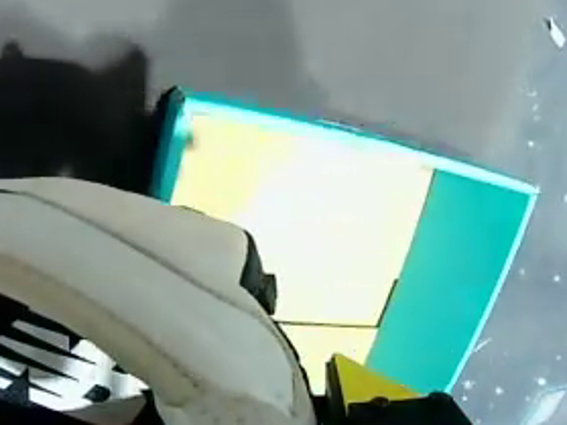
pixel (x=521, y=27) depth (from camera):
42.6 cm
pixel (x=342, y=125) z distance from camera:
40.7 cm
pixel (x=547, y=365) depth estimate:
68.5 cm
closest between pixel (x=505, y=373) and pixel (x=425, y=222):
Pixel (x=425, y=222)
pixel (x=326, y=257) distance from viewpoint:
44.7 cm
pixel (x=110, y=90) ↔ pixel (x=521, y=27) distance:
45.6 cm
